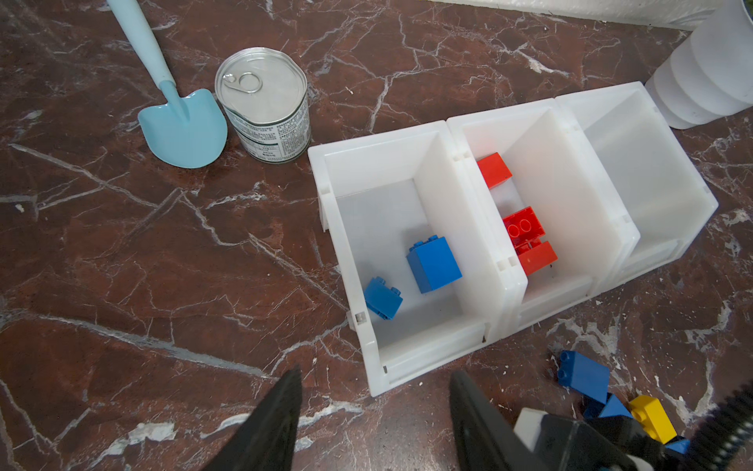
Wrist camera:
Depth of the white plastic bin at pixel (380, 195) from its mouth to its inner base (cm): 7.7 centimetres
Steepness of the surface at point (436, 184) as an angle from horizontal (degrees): 90°
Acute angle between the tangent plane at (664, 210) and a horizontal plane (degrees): 89°
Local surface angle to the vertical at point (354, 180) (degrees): 0°
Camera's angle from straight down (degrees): 19°
